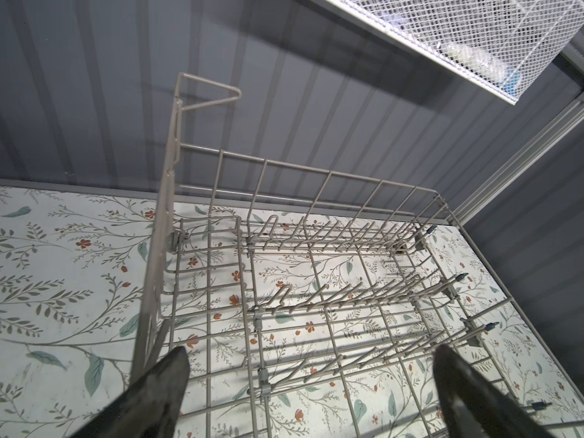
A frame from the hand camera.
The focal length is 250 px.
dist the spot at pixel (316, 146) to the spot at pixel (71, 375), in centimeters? approximately 45.5 cm
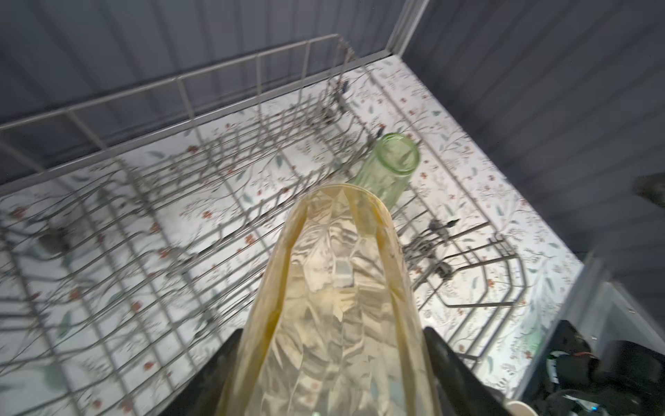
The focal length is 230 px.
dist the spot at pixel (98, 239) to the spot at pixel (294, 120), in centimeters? approximately 37.5 cm
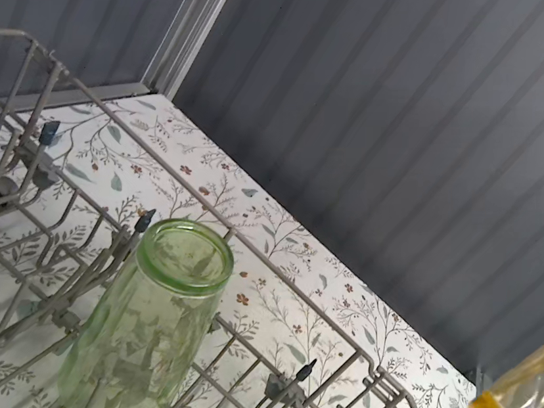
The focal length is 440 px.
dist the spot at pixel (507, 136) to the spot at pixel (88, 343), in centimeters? approximately 56.1 cm
